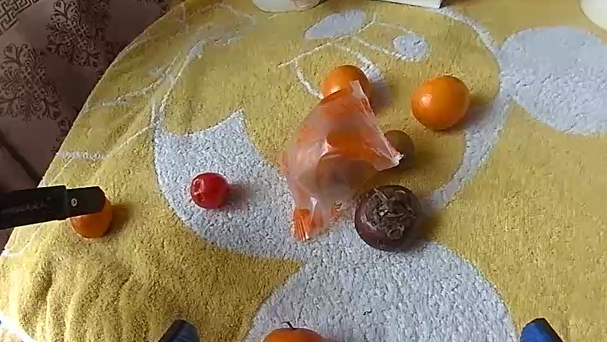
Operator: With respect to the picture, does the orange plastic bag at (x=337, y=154) head down or up to reach the dark round fruit at (x=388, y=215)?
Robot: down
Operator: Reply with right or left: which side of the red tomato at (x=209, y=189) is the orange plastic bag at (x=337, y=154) on in the image?
Robot: right
Operator: To bring the dark round fruit at (x=388, y=215) to the red tomato at (x=209, y=189), is the motion to the right or to the left in the image?
Robot: left
Operator: Would the dark round fruit at (x=388, y=215) be too wide for fingers opened to 0.59 in?
Robot: yes
